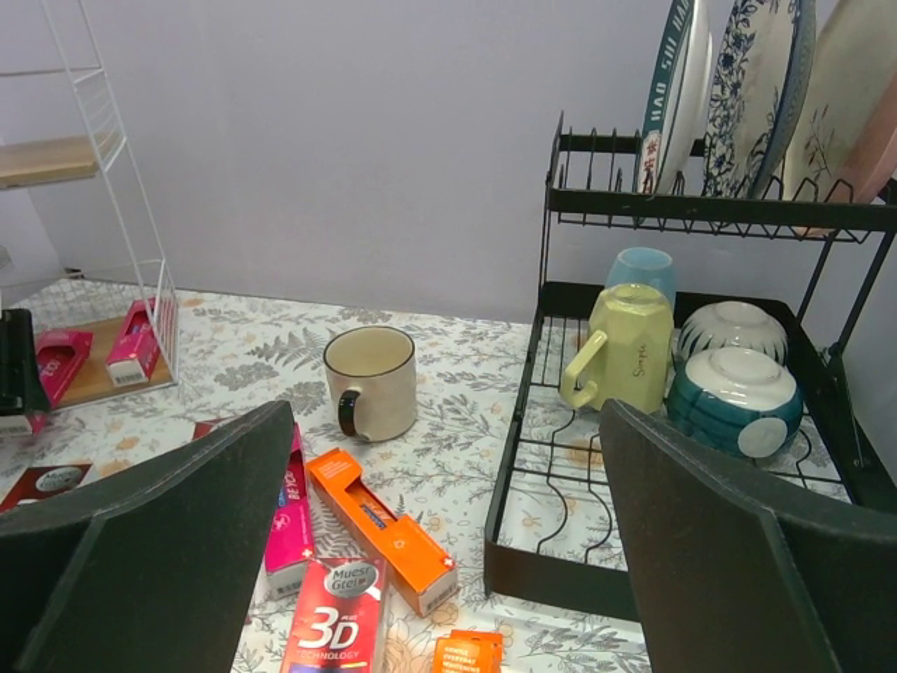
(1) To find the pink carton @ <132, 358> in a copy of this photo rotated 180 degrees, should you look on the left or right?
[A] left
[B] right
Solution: B
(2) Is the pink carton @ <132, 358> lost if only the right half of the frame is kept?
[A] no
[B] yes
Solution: B
